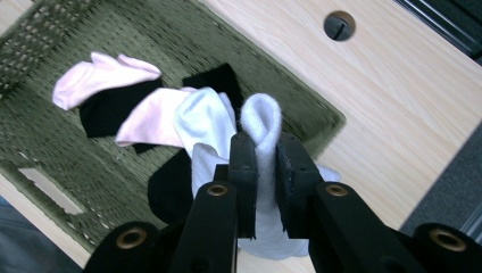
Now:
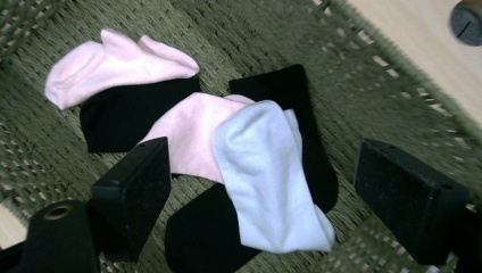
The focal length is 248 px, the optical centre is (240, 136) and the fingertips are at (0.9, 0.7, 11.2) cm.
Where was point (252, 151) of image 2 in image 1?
[199, 120]
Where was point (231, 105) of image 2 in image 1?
[183, 94]
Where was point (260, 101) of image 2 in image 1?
[201, 88]
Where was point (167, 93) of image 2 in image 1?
[140, 91]
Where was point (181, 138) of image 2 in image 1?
[152, 118]
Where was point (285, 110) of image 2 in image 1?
[219, 93]
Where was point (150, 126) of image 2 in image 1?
[129, 113]
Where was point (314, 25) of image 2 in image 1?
[220, 37]
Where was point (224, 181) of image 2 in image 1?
[183, 144]
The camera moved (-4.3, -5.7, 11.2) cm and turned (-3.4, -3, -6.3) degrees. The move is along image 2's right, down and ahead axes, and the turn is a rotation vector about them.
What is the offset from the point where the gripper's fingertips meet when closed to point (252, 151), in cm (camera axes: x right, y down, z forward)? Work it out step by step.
Match in image 1: (199, 120)
Lens distortion: small
Corrected for the turn = (199, 120) rotated by (3.4, 3, 6.3) degrees = (215, 102)
Shift in y = 102 − 151 = -49 px
Pixels from centre = 102 − 136 = -34 px
Depth = (focal length × move down − pixels from centre × move ahead) / shift = (248 × (-5.7) − (-34) × 11.2) / (-49) = (-1413.6 − (-380.8)) / (-49) = -1032.8 / (-49) = 21.1 cm
Right of the camera = (x − centre x) × depth / focal length = (252 − 240) × 21.1 / 248 = 1.0 cm
Down from the camera = (y − centre y) × depth / focal length = (151 − 136) × 21.1 / 248 = 1.3 cm
From the fingertips = (right, down, depth) − fingertips = (1.0, 1.3, 21.1) − (0.9, 0.7, 11.2) = (0.1, 0.6, 9.9) cm
Between the fingers? no
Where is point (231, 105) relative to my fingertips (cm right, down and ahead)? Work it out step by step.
Match in image 1: (183, 94)
Lens distortion: small
Corrected for the turn = (183, 94) rotated by (3.4, 3, 6.3) degrees = (202, 74)
Shift in y = 74 − 105 = -31 px
Pixels from centre = 74 − 136 = -62 px
Depth = (focal length × move down − pixels from centre × move ahead) / shift = (248 × (-5.7) − (-62) × 11.2) / (-31) = (-1413.6 − (-694.4)) / (-31) = -719.2 / (-31) = 23.2 cm
Right of the camera = (x − centre x) × depth / focal length = (231 − 240) × 23.2 / 248 = -0.8 cm
Down from the camera = (y − centre y) × depth / focal length = (105 − 136) × 23.2 / 248 = -2.9 cm
From the fingertips = (right, down, depth) − fingertips = (-0.8, -2.9, 23.2) − (0.9, 0.7, 11.2) = (-1.7, -3.6, 12.0) cm
Between the fingers? no
